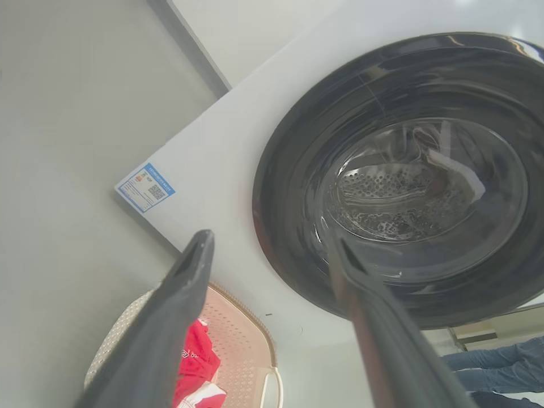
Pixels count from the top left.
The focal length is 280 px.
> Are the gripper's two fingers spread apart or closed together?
Open, spread apart
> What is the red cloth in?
A basket
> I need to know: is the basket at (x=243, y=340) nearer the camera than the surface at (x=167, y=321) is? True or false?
false
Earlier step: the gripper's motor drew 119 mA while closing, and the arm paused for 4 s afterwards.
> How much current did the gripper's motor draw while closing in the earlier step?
119 mA
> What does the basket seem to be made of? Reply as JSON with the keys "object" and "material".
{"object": "basket", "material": "plastic"}
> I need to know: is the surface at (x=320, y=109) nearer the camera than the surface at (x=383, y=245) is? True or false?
true
